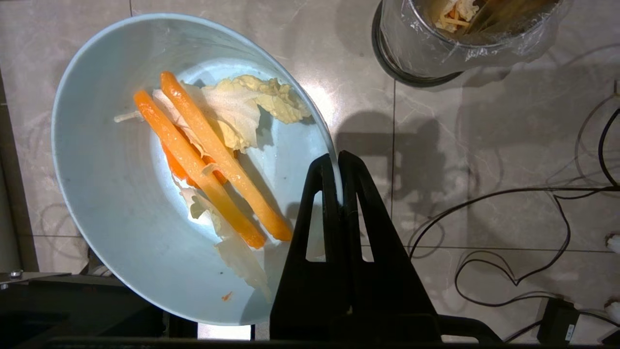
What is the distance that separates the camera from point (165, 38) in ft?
0.39

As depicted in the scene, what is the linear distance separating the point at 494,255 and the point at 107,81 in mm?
823

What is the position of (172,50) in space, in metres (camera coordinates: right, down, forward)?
(-0.057, -0.051, 0.127)

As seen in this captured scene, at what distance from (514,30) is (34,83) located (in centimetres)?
105.0

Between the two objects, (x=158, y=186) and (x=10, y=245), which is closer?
(x=158, y=186)

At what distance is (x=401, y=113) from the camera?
2.305ft

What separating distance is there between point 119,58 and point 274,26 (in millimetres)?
657

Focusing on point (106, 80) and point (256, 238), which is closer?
point (106, 80)

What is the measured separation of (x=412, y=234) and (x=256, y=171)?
0.66 meters

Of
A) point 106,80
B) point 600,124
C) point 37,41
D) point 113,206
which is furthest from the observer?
point 37,41

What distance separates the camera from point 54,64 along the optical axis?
77.9cm

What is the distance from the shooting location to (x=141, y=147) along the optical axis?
0.523ft

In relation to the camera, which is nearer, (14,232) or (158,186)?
(158,186)

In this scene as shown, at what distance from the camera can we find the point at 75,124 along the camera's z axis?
128mm

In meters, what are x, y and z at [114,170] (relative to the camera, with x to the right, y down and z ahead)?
(-0.096, -0.002, 0.150)

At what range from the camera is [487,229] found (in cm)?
72.1

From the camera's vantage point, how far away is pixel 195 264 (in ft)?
0.53

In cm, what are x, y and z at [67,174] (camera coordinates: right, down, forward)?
(-10.3, -0.1, 13.1)

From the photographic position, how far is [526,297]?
2.434 feet

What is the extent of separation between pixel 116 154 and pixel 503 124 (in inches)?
29.26

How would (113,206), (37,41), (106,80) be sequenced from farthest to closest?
(37,41) > (113,206) > (106,80)

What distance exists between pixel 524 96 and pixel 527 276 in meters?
0.42

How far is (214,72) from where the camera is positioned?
14.5 cm
